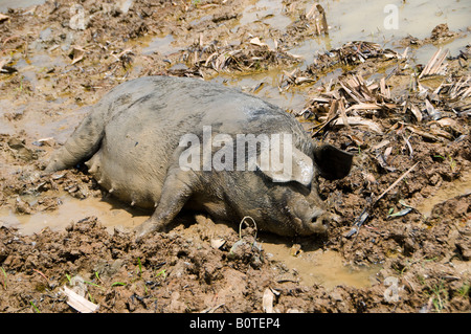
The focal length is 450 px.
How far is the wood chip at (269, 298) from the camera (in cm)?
313.5
